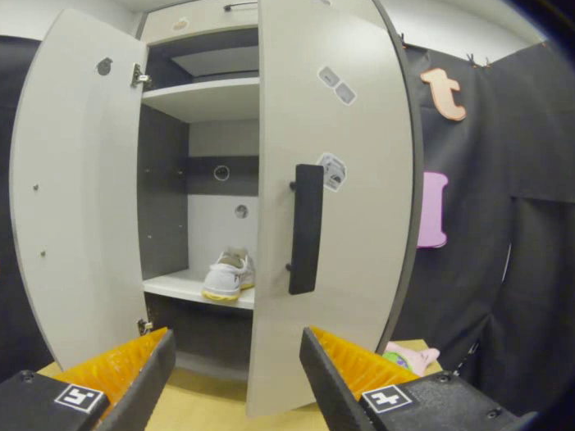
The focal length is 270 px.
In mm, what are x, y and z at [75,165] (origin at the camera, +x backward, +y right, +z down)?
(-280, -298, -89)

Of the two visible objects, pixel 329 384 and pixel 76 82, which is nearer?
pixel 329 384

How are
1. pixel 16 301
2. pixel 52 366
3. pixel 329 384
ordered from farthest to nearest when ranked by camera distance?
pixel 16 301, pixel 52 366, pixel 329 384

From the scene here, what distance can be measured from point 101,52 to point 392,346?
1.099 meters

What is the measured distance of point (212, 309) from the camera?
740 millimetres

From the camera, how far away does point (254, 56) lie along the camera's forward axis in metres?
0.560

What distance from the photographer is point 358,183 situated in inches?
13.51

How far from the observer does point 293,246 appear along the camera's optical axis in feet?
0.973

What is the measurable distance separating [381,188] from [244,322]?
0.567 meters

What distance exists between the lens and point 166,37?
0.397m

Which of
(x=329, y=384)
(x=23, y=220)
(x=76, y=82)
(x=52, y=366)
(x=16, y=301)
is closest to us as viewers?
(x=329, y=384)

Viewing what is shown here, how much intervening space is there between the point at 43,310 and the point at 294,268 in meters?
0.342

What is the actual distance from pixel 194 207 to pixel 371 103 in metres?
0.580

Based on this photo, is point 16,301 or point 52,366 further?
point 16,301

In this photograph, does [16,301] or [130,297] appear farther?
[16,301]

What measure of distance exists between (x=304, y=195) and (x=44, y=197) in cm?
32.8

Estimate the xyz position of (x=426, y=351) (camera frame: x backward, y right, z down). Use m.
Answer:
(-0.700, 0.510, 0.501)

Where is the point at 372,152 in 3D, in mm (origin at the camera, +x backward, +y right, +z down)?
(-349, 123, -100)

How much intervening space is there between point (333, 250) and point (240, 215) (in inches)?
17.12

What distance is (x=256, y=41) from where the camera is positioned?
47.2cm

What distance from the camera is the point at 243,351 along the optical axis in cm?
54.2

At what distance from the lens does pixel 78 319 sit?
27.2 cm

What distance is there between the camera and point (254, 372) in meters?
0.314
